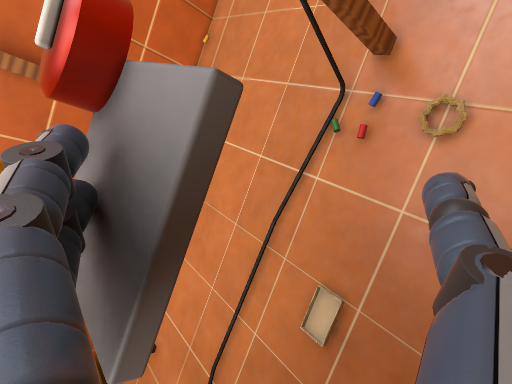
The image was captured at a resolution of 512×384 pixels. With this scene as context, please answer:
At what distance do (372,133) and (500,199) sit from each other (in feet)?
1.190

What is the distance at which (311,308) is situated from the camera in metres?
0.971

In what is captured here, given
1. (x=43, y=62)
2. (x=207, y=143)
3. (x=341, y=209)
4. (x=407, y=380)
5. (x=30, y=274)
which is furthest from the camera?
(x=341, y=209)

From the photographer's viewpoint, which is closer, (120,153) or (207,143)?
(207,143)

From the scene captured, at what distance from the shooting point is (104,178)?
12.7 cm

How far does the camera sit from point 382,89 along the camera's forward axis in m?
0.929

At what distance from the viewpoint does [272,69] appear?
51.02 inches

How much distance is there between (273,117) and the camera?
1244mm

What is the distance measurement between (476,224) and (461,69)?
88.7cm

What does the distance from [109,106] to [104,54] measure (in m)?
0.021

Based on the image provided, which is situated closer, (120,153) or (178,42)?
(120,153)

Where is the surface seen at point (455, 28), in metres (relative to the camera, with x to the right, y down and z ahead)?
(0.519, -0.426, 0.812)

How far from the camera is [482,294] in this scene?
0.069 metres

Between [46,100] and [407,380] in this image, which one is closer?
[407,380]

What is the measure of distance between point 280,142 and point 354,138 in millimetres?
310

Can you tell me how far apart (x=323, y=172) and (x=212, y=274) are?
0.672 m

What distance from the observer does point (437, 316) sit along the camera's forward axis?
7.2cm

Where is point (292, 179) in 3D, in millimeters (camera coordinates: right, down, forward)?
(131, -45, 1120)

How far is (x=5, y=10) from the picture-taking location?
1.202m

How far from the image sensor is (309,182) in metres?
1.064

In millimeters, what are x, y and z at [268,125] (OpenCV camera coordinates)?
(50, -268, 1257)

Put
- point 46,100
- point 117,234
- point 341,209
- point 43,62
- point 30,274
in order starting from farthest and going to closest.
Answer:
point 46,100
point 341,209
point 43,62
point 117,234
point 30,274

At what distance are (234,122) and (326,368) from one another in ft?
3.353
